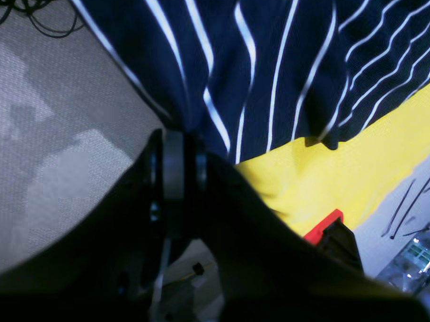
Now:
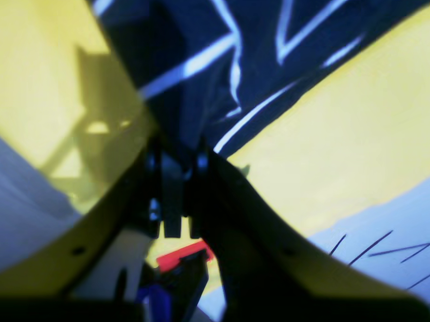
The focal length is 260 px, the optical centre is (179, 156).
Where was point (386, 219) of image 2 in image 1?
out of view
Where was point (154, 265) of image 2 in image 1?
[314, 239]
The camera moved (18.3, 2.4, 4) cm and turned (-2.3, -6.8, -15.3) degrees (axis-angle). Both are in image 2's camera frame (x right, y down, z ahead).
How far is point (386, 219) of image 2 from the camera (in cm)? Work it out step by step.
Match in image 1: out of view, so can't triangulate
Depth by eye ≈ 32.5 cm
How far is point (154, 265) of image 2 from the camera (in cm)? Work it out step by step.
Match in image 1: (314, 239)
Lens distortion: small
Corrected for the turn = (314, 239) rotated by (2.3, 6.8, 15.3) degrees = (325, 271)
Shift in x = 325 - 154 = 171 px
Pixels from centre = 325 - 179 = 146 px
Depth = (focal length · move right - pixels from centre · move ahead) / shift = (260 · 18.3 - 146 · 4) / 171 = (4758 - 584) / 171 = 4174 / 171 = 24.4 cm
